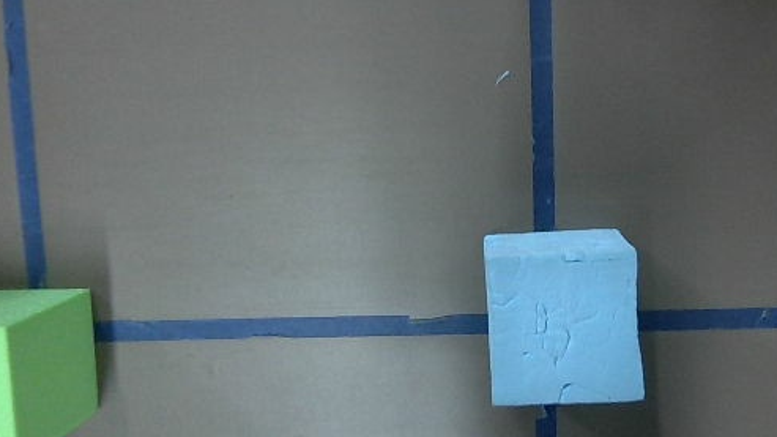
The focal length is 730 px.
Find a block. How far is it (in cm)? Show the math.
Location: (561, 287)
Edges: (489, 321), (635, 314)
Apparent size = √((635 − 489)² + (321 − 314)²) = 146 px
Physical size ≈ 5.5 cm
Distance = focal length × physical size / apparent size = 730 × 5.5 / 146 = 27.5 cm
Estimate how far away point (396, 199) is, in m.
0.319
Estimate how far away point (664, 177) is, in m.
0.313
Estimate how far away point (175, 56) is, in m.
0.314
